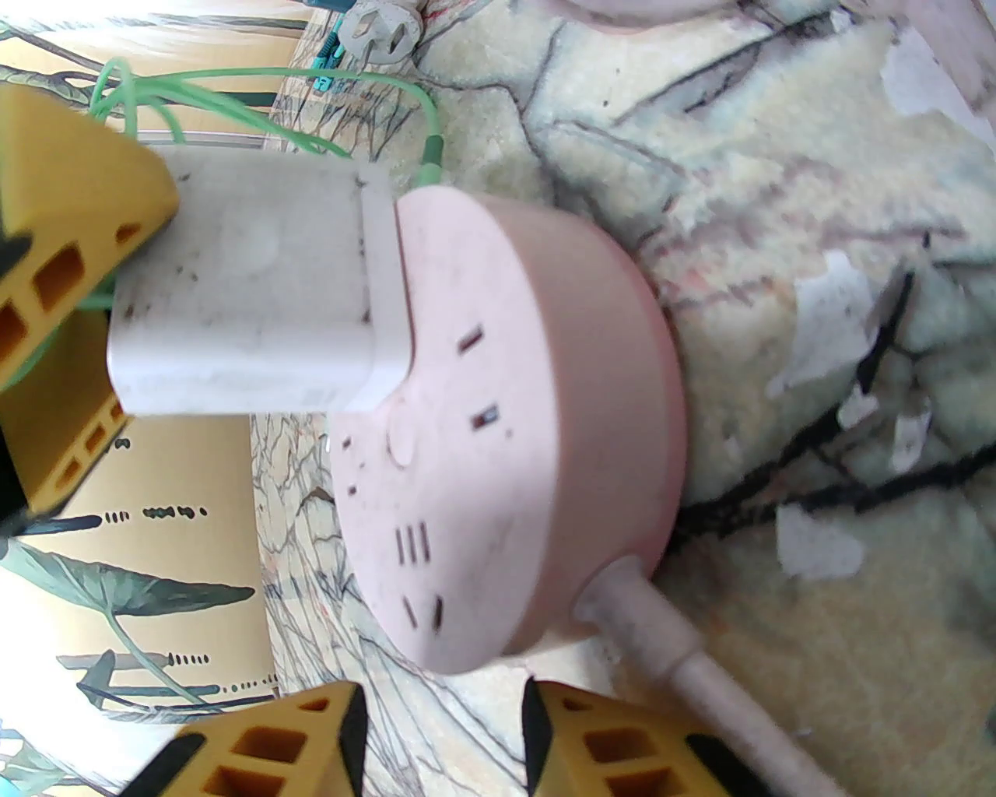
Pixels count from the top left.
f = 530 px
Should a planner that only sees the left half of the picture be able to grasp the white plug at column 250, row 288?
yes
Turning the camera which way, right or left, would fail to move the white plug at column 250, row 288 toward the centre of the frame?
right
